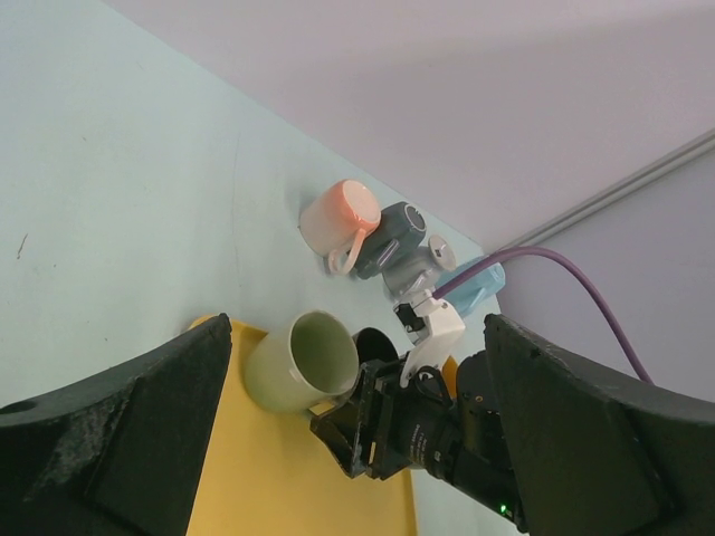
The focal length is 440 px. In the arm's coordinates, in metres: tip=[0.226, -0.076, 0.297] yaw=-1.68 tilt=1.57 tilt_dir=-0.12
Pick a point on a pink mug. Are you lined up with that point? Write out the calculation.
Pink mug: pixel (341, 218)
Spot straight below the gripper: (88, 481)
Gap right in the picture ≈ 0.174 m
Gap up in the picture ≈ 0.342 m
Picture right, in the arm's axes = (cos(yaw), sin(yaw)) = (cos(-1.68), sin(-1.68)) = (-0.109, -0.994)
Picture up, in the arm's axes = (-sin(yaw), cos(yaw)) = (0.994, -0.109)
Move = gap right · picture right + gap up · picture up = 0.174 · (-0.109, -0.994) + 0.342 · (0.994, -0.109) = (0.321, -0.210) m
Target = tip + move = (0.226, -0.076) + (0.321, -0.210) = (0.547, -0.286) m
Length of the move = √(0.321² + (-0.210)²) = 0.384 m
Lined up (within 0.02 m)? 0.384 ≥ 0.02, so no
